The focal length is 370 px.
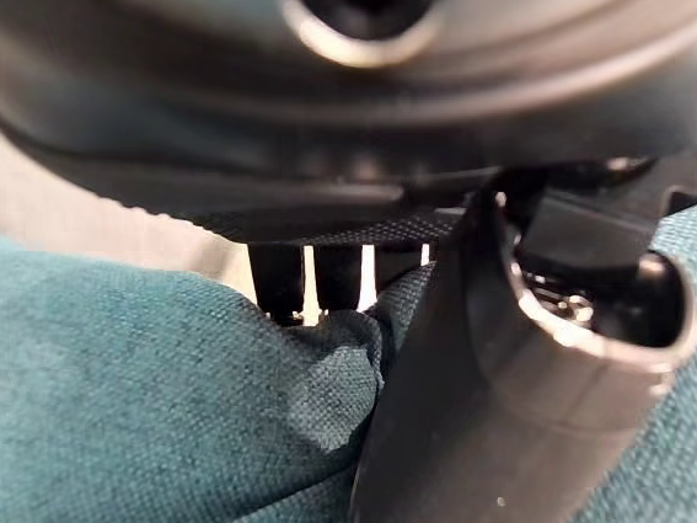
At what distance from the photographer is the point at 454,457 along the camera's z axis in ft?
0.235

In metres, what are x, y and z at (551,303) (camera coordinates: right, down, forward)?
(0.037, 0.008, 0.064)

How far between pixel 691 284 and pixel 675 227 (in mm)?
47

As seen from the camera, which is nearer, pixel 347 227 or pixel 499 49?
pixel 499 49

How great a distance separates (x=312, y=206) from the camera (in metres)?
0.068

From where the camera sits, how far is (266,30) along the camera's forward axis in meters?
0.048

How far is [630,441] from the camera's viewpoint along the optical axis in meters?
0.062

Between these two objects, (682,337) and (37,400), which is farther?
(37,400)

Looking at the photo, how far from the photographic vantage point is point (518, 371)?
60 millimetres

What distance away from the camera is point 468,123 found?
0.054 m

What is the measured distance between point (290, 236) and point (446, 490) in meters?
0.065

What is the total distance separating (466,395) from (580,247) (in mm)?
34

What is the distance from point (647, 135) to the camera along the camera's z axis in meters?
0.055

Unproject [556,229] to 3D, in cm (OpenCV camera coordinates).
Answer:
(3.6, -0.6, 6.3)

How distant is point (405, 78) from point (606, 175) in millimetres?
40

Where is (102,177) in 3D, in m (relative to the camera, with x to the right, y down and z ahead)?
(-0.040, -0.013, 0.065)

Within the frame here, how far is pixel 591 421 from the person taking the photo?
0.059 metres

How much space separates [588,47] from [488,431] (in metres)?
0.063

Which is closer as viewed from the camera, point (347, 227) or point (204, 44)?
point (204, 44)

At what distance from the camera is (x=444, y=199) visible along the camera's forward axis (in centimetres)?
7.1
